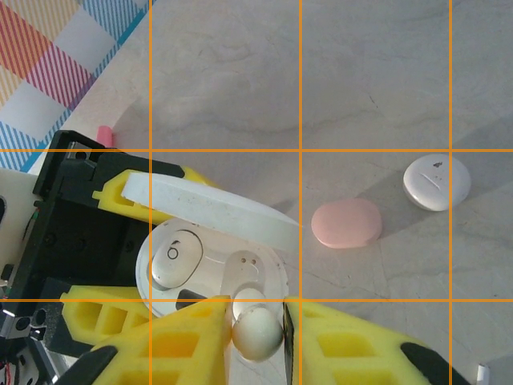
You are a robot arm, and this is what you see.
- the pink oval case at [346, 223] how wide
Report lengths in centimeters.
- 4.2cm
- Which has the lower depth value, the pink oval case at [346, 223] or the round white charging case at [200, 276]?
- the round white charging case
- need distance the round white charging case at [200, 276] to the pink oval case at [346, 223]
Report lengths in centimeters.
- 18.5cm
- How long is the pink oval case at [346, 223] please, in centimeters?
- 6.0cm
